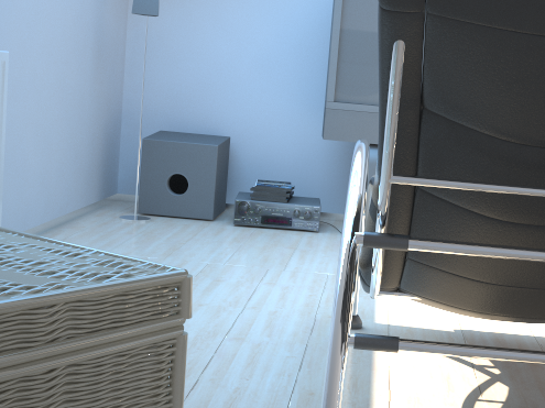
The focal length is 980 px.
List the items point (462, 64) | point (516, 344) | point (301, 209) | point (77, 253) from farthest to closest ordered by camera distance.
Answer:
point (301, 209) > point (516, 344) > point (462, 64) > point (77, 253)

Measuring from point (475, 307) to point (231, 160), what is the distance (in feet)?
12.0

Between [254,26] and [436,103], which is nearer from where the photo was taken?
[436,103]

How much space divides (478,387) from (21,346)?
5.58 ft

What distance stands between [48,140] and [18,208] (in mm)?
431

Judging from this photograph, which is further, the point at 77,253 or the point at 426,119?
the point at 426,119

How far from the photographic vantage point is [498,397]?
257cm

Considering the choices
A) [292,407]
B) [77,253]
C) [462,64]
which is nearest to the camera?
[77,253]

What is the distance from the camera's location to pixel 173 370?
4.77 ft

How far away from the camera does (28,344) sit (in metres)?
1.23

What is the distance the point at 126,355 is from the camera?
4.50ft

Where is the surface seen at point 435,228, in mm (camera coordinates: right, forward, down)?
(334, 1983, 50)

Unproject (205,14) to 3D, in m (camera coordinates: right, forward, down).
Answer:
(-0.37, 5.59, -1.07)

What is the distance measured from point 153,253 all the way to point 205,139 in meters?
1.29

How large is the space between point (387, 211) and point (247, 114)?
3.82 metres

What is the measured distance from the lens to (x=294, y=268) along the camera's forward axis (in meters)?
4.13

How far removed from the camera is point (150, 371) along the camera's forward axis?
142 cm

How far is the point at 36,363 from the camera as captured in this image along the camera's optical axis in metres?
1.24

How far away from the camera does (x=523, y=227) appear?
1.91 metres

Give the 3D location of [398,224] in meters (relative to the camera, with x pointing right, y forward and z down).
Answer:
(0.26, 2.01, 0.04)

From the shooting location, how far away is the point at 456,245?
1.86 meters

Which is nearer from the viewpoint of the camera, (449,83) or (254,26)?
(449,83)

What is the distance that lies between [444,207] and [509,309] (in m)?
0.33
